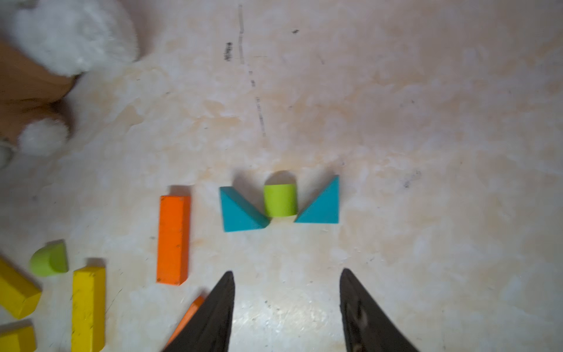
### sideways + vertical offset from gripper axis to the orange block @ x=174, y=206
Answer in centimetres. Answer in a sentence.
To center the orange block @ x=174, y=206 on the tool axis, the gripper moves 11.9 cm left and 3.9 cm down.

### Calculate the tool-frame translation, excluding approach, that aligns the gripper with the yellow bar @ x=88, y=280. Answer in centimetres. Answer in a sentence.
To line the gripper up with the yellow bar @ x=88, y=280 in its own frame, it should move 22.7 cm left and 11.9 cm down.

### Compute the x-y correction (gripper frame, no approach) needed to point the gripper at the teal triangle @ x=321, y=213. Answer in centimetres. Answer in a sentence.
The sideways and vertical offset from the gripper's axis to the teal triangle @ x=321, y=213 is 3.6 cm right and 2.4 cm down.

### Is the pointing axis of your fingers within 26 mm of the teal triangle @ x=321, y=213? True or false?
false

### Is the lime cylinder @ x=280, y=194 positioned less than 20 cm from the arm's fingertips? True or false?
true

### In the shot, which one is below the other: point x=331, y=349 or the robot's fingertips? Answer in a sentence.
In the shot, point x=331, y=349 is below the robot's fingertips.

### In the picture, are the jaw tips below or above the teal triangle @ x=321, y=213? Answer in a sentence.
The jaw tips appear below the teal triangle @ x=321, y=213 in the picture.

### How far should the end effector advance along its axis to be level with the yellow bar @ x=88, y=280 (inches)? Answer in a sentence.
To be level with the yellow bar @ x=88, y=280, the gripper must still advance 3.6 in.

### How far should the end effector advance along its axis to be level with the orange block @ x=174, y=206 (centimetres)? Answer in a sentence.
In the gripper's forward direction, the gap from the tips to the orange block @ x=174, y=206 measures 11.7 cm.

